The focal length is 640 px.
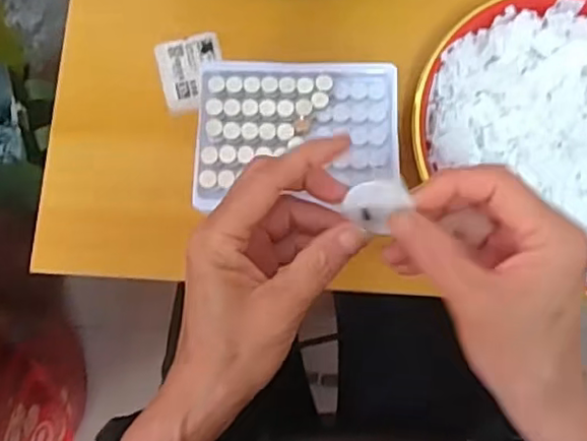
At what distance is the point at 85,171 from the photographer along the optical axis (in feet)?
1.573

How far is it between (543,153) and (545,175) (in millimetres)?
15

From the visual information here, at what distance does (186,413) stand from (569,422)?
165 mm

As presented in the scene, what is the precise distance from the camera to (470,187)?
28.2 centimetres

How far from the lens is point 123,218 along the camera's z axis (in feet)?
1.639

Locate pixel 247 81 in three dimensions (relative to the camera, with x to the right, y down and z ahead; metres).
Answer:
(-0.030, -0.091, 0.402)

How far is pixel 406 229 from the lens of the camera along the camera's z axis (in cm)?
29.1

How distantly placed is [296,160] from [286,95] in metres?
0.131

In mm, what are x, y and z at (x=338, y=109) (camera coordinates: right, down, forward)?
(29, -74, 407)

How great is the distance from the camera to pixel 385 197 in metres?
0.294

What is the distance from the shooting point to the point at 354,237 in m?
0.294

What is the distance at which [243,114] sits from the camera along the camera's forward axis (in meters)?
0.400

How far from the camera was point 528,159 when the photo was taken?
0.430 metres

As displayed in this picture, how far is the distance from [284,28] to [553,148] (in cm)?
24.9

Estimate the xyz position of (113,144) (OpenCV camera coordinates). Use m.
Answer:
(-0.140, -0.062, 0.492)

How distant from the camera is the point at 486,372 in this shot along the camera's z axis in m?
0.286
